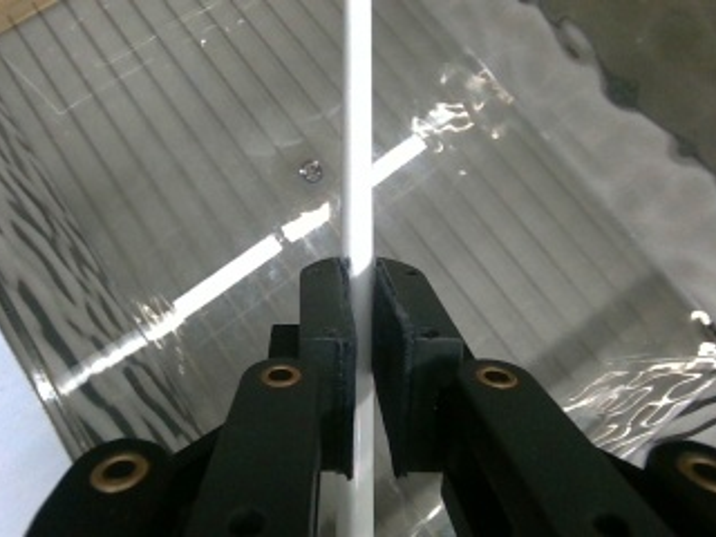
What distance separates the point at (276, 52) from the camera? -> The depth is 6.9 in.
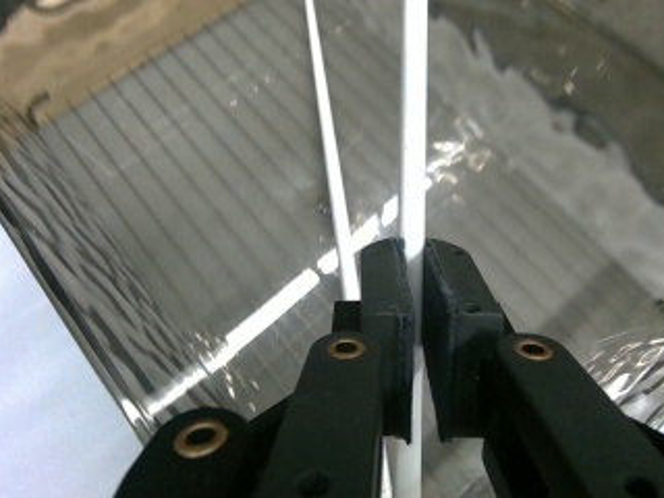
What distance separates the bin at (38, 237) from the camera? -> The depth is 4.6 in.
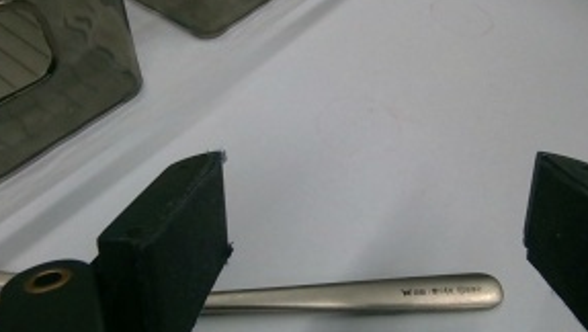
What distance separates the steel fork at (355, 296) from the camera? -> The depth is 6.0 in.
